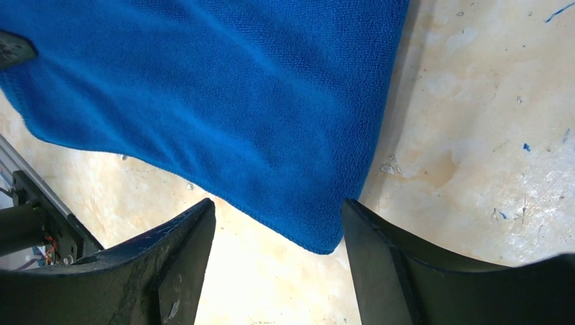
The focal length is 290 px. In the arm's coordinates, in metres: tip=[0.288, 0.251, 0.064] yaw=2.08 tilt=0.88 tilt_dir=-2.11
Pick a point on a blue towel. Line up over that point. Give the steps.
Blue towel: at (228, 89)
Where the gripper would land: (313, 190)
Error right in the image ≈ -0.062 m
Error up in the image ≈ 0.065 m
Image right, in the arm's axes = (cos(yaw), sin(yaw)) = (cos(2.08), sin(2.08)) = (-0.487, 0.873)
Image up, in the arm's axes = (-sin(yaw), cos(yaw)) = (-0.873, -0.487)
Move = error right × image right + error up × image up = -0.062 × (-0.487, 0.873) + 0.065 × (-0.873, -0.487) = (-0.027, -0.086) m
Target = tip + move = (0.288, 0.251) + (-0.027, -0.086) = (0.261, 0.165) m
Length of the move = √((-0.027)² + (-0.086)²) = 0.090 m
Lined up before the move (within 0.02 m)? 0.090 ≥ 0.02, so no
